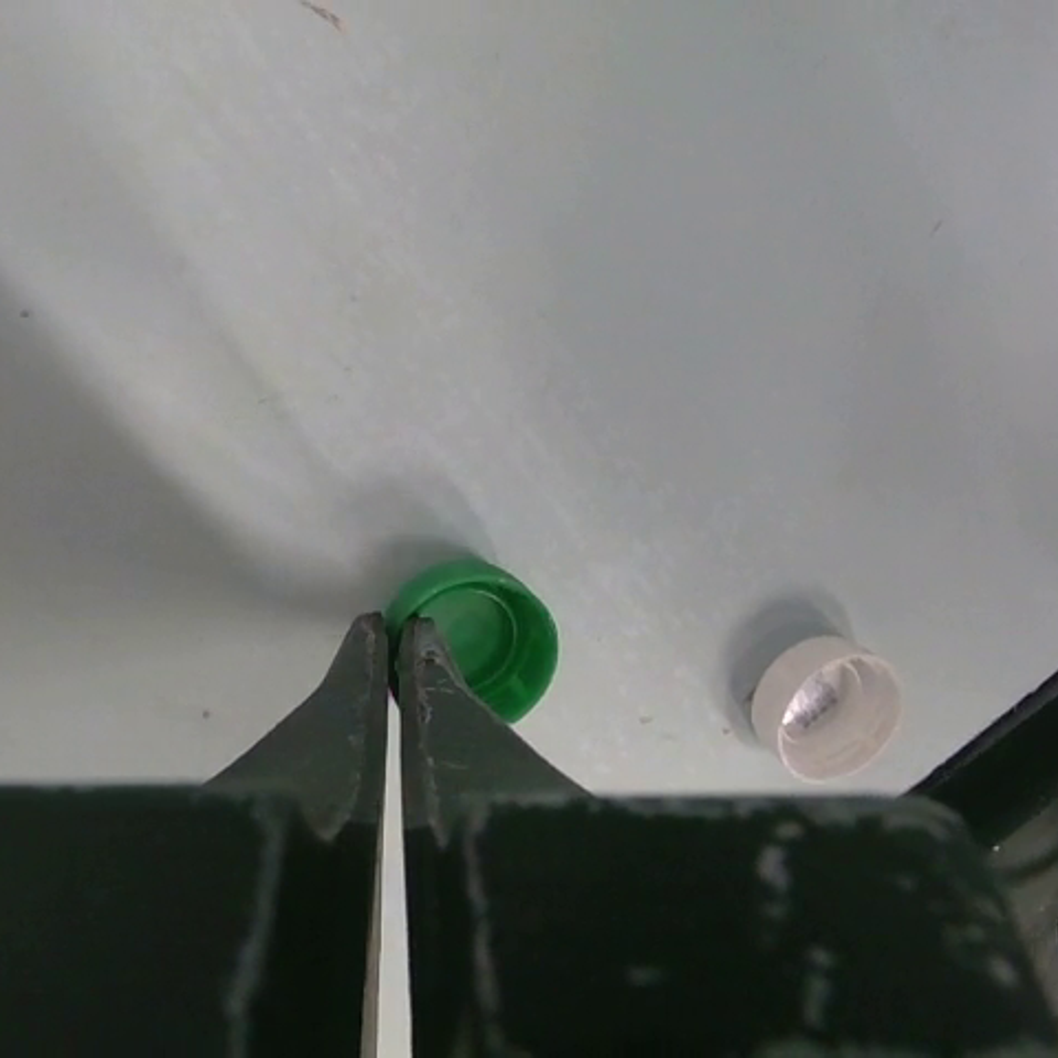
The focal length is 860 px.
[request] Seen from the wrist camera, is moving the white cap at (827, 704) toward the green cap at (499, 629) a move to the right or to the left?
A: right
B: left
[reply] B: left
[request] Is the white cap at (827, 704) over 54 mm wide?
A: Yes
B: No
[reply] B: No
